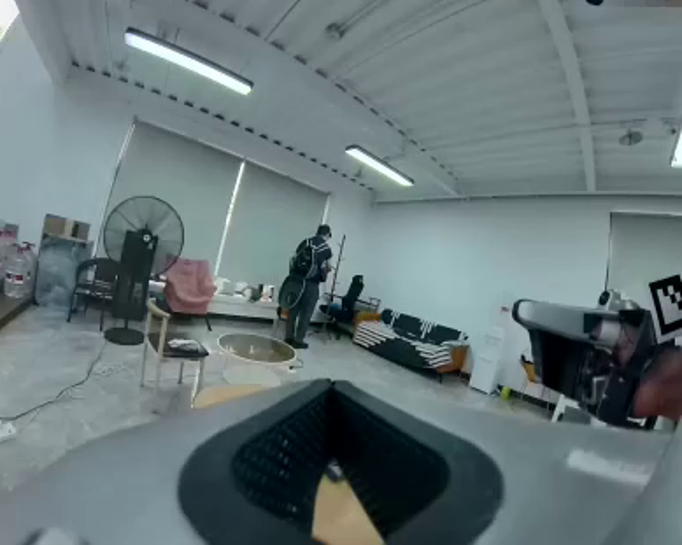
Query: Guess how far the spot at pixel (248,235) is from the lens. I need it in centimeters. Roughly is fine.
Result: Depth: 404 centimeters.
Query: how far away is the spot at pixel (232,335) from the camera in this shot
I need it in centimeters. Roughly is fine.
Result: Its depth is about 204 centimeters.
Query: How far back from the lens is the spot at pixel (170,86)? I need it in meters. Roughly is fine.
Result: It's 2.42 meters away.
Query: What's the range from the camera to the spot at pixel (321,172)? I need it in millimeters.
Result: The spot at pixel (321,172) sits about 4500 millimeters away.
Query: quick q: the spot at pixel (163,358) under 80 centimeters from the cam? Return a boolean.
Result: False
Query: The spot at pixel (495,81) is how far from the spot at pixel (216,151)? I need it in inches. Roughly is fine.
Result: About 142 inches, straight-line.
